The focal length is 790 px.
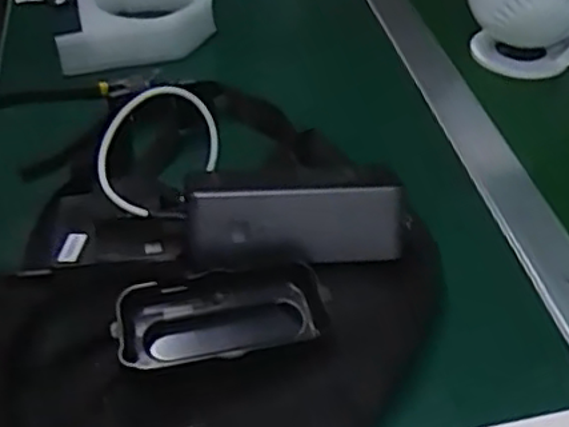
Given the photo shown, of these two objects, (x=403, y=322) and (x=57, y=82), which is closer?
(x=403, y=322)

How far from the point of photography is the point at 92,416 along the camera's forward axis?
380 millimetres

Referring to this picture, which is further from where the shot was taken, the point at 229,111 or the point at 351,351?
the point at 229,111

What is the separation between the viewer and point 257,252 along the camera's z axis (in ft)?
1.49

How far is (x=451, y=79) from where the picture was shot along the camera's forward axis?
72.4cm

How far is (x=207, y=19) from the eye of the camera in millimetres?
707

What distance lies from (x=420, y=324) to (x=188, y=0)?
40.7cm

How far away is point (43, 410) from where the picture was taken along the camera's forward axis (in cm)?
38.7

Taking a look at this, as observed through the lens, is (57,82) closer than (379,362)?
No

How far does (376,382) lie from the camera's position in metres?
0.41

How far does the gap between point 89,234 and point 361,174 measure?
0.542 ft

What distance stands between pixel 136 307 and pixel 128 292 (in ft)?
0.03

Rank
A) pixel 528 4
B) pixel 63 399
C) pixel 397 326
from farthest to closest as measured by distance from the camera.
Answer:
pixel 528 4 > pixel 397 326 > pixel 63 399

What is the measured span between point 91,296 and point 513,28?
0.42 meters

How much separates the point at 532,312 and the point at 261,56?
1.047ft

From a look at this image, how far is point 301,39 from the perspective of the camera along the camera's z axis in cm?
69.3

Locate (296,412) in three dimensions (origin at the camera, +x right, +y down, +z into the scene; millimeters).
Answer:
(6, 99, 388)

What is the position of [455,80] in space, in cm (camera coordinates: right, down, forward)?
(15.6, -12.2, 72.3)

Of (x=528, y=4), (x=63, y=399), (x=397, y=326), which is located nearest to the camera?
(x=63, y=399)

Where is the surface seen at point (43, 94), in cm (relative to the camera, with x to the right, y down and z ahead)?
(-20.2, -10.0, 66.5)

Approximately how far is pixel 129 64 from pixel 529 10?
1.102ft

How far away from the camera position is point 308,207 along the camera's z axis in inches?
17.77

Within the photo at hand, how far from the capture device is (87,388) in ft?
1.28
